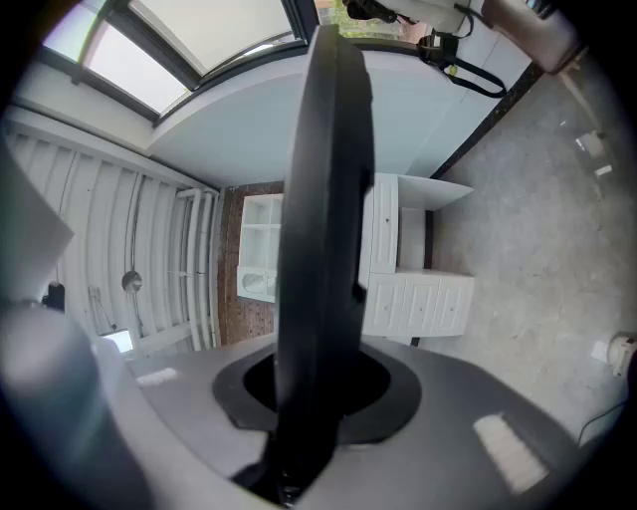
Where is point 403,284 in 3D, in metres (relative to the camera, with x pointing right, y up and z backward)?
(0.482, -0.158, -0.797)

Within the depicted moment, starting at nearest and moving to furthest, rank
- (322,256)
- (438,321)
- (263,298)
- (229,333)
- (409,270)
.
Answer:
(322,256)
(438,321)
(409,270)
(263,298)
(229,333)

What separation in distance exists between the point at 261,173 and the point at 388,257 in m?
1.560

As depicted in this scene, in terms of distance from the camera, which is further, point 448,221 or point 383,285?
point 448,221

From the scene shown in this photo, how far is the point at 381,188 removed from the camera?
2.653 ft

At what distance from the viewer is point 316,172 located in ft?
0.155

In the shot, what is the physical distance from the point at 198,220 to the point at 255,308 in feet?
4.199

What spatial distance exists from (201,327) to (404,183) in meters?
2.601

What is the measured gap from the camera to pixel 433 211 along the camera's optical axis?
1.297 meters

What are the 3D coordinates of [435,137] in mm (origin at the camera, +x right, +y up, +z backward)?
(718, 740, -652)

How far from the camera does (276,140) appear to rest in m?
0.980

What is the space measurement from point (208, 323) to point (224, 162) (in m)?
1.934

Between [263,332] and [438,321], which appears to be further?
[263,332]

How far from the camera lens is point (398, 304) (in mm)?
802

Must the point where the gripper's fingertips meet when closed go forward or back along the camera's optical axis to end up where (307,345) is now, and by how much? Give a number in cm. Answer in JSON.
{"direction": "back", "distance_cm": 5.8}

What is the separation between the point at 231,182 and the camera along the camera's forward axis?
1.687 m

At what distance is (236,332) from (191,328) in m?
0.588

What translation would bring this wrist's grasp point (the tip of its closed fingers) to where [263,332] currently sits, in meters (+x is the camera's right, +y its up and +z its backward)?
(-0.695, -0.881, -1.591)

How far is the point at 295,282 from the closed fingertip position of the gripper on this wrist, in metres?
0.073

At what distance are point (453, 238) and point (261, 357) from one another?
1.482 m

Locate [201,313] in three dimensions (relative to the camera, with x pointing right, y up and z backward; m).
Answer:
(-1.481, -0.705, -1.543)

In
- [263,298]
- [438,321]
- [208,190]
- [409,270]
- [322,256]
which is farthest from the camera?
[208,190]

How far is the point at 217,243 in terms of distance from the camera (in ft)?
5.962

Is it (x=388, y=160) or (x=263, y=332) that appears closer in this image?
(x=388, y=160)

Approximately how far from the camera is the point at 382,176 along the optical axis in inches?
31.70

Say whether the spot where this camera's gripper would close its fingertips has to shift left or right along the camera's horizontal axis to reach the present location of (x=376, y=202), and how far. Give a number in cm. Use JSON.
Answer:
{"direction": "right", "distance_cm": 33.6}

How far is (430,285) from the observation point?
30.38 inches
